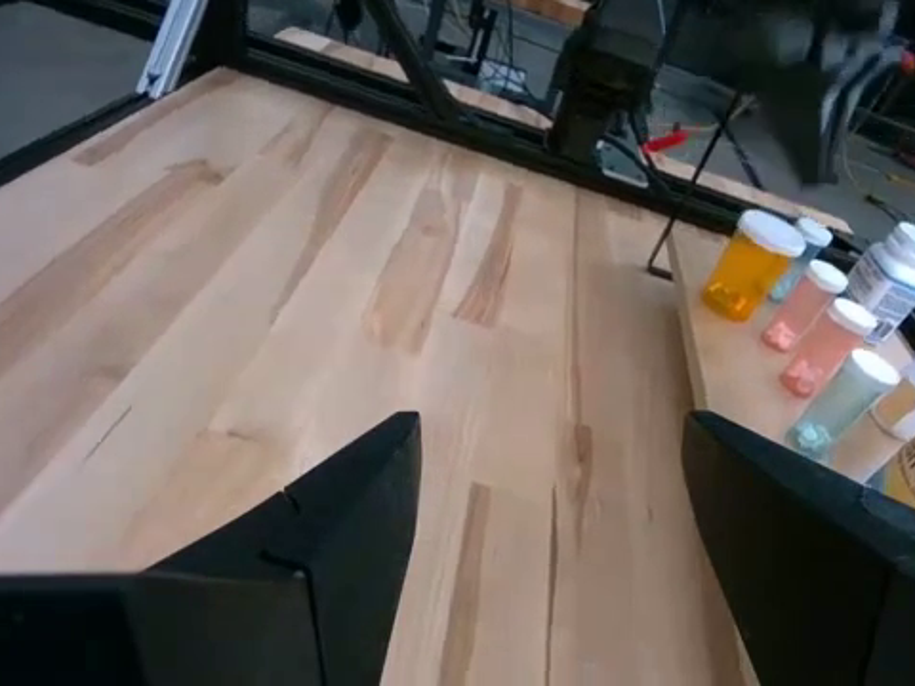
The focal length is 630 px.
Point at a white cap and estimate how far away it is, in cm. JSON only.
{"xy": [761, 225], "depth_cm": 41.3}
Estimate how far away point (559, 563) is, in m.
0.296
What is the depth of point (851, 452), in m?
0.356
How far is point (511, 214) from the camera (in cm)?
56.2
